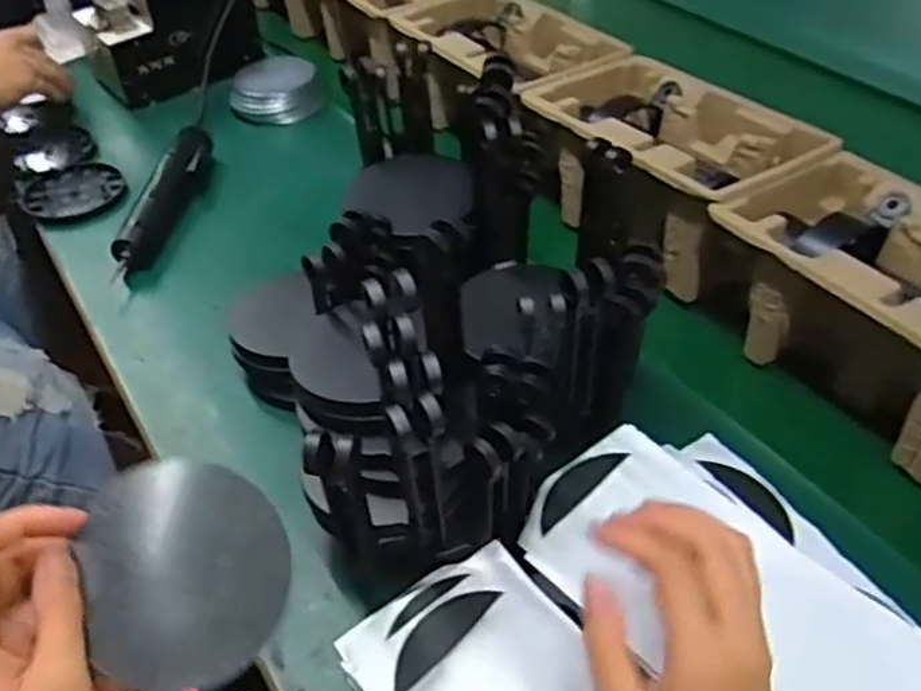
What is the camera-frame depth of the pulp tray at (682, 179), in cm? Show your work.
Edges: (522, 93), (842, 143)
Actual size across the view: about 27.9 cm
Size in the image = sqrt((842 - 522)^2 + (143 - 93)^2) = 324 px
Focal length: about 810 px
Distance = focal length * actual size / size in the image = 810 * 27.9 / 324 = 69.8 cm
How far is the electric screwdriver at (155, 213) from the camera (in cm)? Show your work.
Edges: (207, 133), (117, 275)
Actual size across the view: about 16.4 cm
Size in the image = sqrt((207 - 117)^2 + (275 - 133)^2) = 168 px
Distance = focal length * actual size / size in the image = 810 * 16.4 / 168 = 79.1 cm
